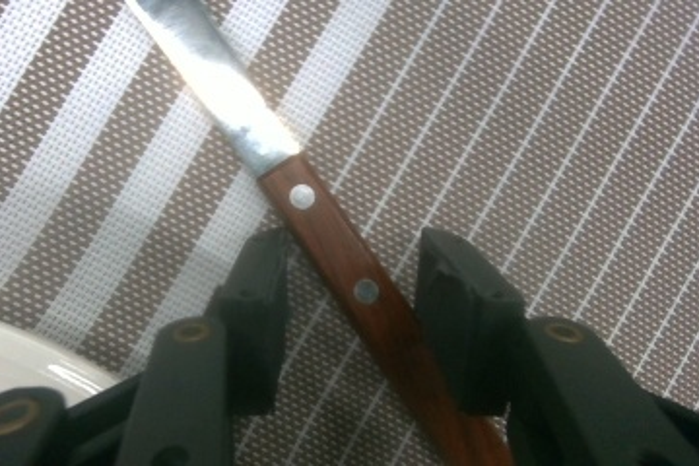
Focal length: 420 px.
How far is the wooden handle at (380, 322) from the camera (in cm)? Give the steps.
True span ≈ 1.2 cm
Edge pixels: (361, 336), (407, 305)
Span in pixels = √((407 - 361)² + (336 - 305)²) = 55 px
Distance = focal length · true span / span in pixels = 420 · 1.2 / 55 = 9.2 cm
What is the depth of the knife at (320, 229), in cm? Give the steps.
True span ≈ 1.3 cm
Edge pixels: (300, 244), (343, 214)
Span in pixels = √((343 - 300)² + (244 - 214)²) = 52 px
Distance = focal length · true span / span in pixels = 420 · 1.3 / 52 = 10.5 cm
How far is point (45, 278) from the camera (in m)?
0.108
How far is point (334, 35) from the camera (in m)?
0.114
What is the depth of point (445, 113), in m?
0.118
